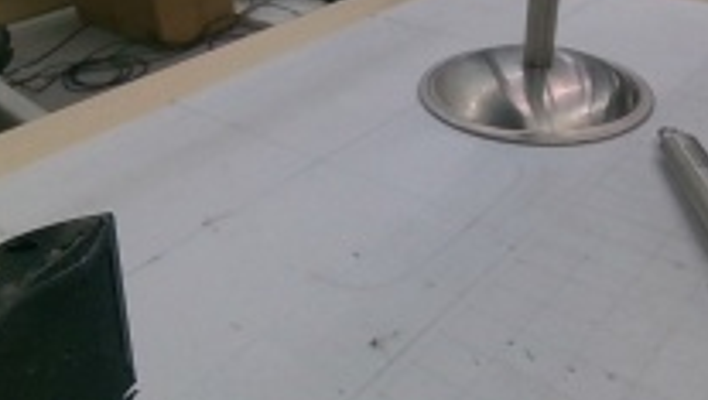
depth to pixel (152, 350) ... 29.4 cm.
pixel (706, 305) camera depth ... 29.7 cm.
pixel (141, 247) camera distance ... 35.3 cm.
pixel (165, 148) depth estimate ... 43.4 cm.
pixel (617, 5) depth value ... 61.4 cm.
farther item, pixel (87, 285) vs pixel (135, 162) ... Pixel (135, 162).
straight-line distance pixel (165, 148) to pixel (87, 285) ... 36.8 cm.
